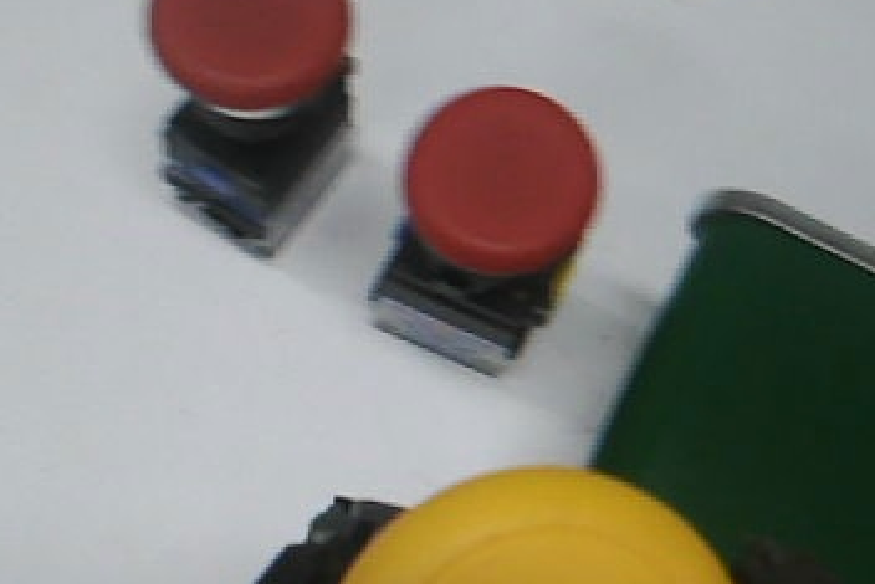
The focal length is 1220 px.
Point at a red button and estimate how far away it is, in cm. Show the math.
Position in the image: (247, 6)
Endpoints: (150, 19), (349, 19)
Apparent size = 349 − 150 = 199 px
Actual size ≈ 3.7 cm
Depth = focal length × actual size ÷ apparent size = 1220 × 3.7 ÷ 199 = 22.7 cm
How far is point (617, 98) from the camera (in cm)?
32.5
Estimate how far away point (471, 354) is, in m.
0.29
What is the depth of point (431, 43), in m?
0.32
